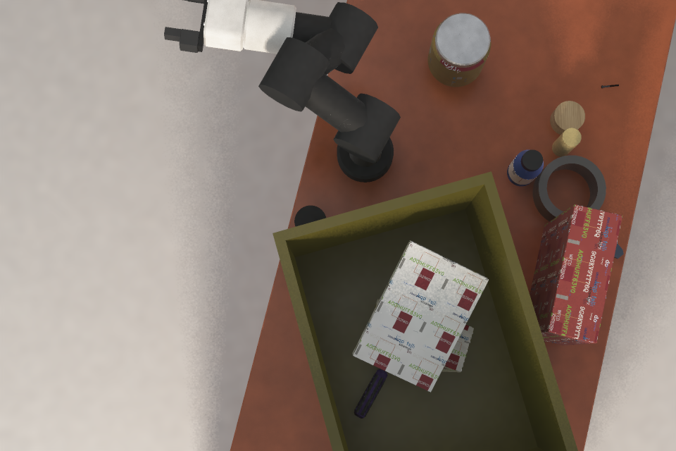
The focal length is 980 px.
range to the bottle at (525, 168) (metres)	1.42
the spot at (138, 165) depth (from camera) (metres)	2.17
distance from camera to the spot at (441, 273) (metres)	1.35
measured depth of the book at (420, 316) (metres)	1.35
